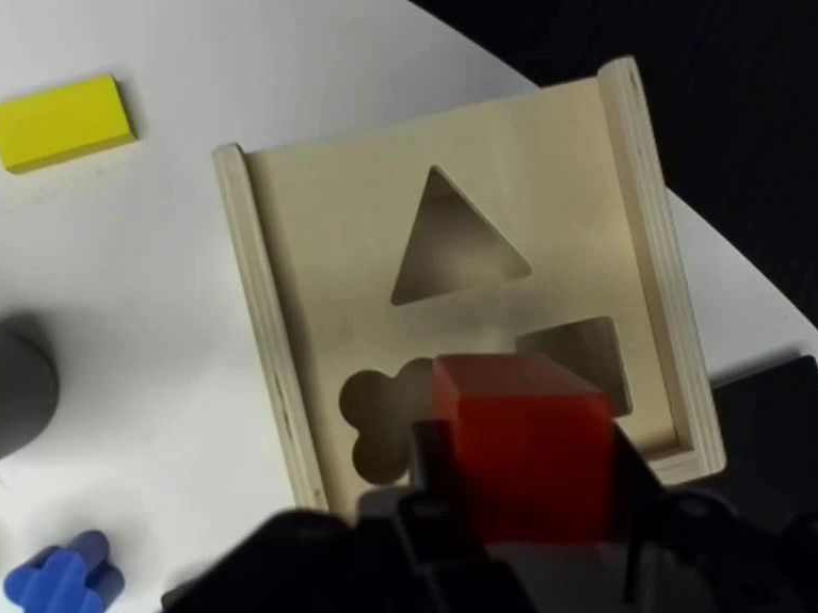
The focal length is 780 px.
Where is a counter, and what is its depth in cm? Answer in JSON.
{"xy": [150, 256], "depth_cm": 37.2}
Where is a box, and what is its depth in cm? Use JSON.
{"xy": [417, 333], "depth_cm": 25.5}
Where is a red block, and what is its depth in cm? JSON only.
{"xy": [524, 448], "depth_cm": 14.5}
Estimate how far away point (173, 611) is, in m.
0.102
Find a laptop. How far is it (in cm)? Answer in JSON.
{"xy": [790, 437], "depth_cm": 39.9}
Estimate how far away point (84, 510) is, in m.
0.373
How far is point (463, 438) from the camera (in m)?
0.145
